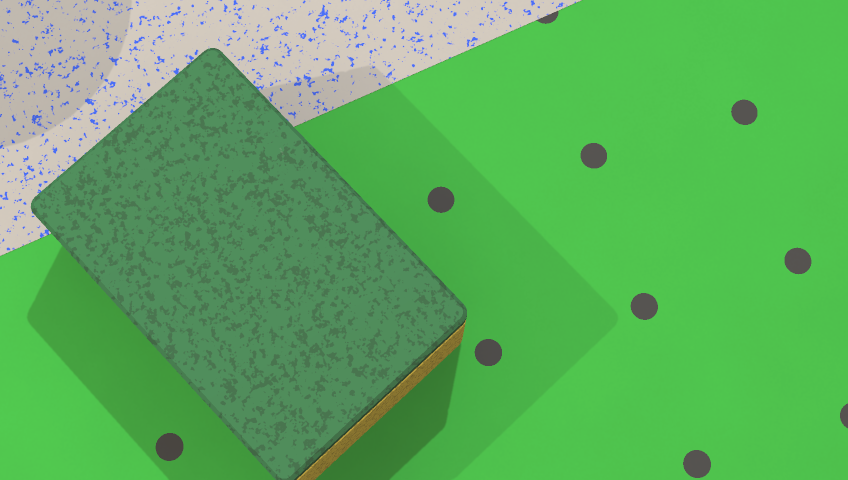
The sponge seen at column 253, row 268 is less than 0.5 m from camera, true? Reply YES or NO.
YES
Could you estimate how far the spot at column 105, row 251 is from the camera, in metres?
0.358
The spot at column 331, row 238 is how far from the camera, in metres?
0.359
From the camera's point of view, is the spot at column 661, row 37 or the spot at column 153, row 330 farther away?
spot at column 661, row 37
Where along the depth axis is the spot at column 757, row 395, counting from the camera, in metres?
0.390
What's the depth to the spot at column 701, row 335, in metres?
0.394
